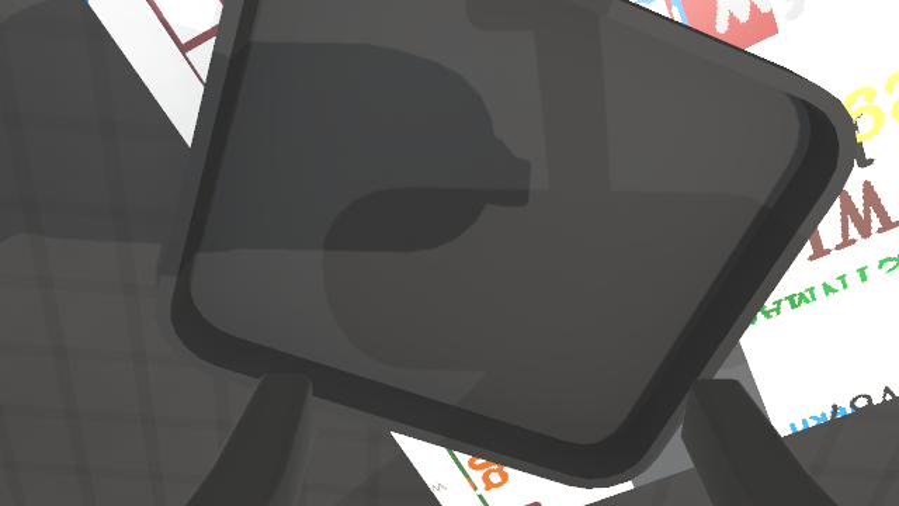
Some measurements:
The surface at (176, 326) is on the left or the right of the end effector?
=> Hmm, left.
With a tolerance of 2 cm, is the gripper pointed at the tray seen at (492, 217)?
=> Yes
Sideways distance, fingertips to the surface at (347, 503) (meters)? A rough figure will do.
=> Just about 0.05 m to the left.
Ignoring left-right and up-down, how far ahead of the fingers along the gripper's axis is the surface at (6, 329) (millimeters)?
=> 112 mm.
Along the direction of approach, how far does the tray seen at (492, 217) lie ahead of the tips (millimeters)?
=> 105 mm from the fingertips.
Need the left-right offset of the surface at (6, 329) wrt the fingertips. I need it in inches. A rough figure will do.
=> About 6 in to the left.
